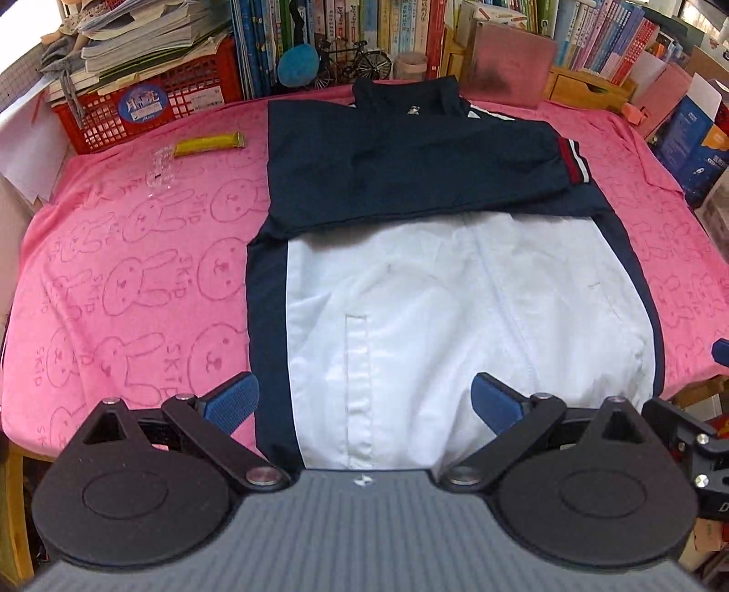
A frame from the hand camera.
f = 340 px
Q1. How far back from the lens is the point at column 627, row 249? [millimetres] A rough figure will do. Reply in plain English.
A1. In camera coordinates, the point at column 627, row 249 has a depth of 359 millimeters.

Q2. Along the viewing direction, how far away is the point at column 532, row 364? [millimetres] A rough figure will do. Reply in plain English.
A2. Relative to the camera, the point at column 532, row 364 sits at a depth of 266 millimeters.

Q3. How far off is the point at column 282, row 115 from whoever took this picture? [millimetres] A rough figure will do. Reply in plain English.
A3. The estimated depth of the point at column 282, row 115 from the camera is 390 millimeters.

